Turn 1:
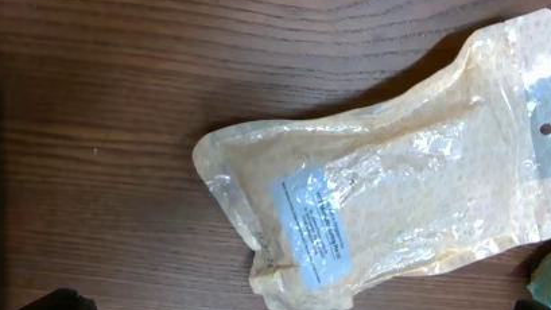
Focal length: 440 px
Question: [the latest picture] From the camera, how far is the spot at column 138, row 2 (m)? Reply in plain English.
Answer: The distance between the camera and the spot at column 138, row 2 comes out to 0.261 metres.

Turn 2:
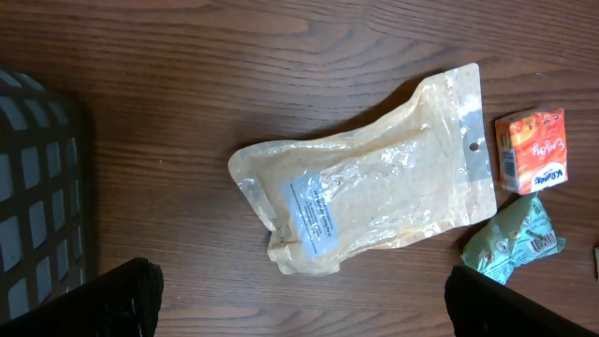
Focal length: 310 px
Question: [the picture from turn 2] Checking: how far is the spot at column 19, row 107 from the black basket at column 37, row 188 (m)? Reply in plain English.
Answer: The spot at column 19, row 107 and the black basket at column 37, row 188 sit about 0.048 metres from each other.

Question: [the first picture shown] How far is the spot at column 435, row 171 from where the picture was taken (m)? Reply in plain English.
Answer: The z-distance from the camera to the spot at column 435, row 171 is 0.261 metres.

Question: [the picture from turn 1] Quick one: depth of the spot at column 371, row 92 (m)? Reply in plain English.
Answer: As far as I can tell, the spot at column 371, row 92 is 0.281 metres from the camera.

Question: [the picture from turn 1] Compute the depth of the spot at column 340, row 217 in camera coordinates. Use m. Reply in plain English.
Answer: The distance between the camera and the spot at column 340, row 217 comes out to 0.256 metres.

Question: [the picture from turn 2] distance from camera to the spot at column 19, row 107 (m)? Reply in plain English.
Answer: The depth of the spot at column 19, row 107 is 0.167 metres.

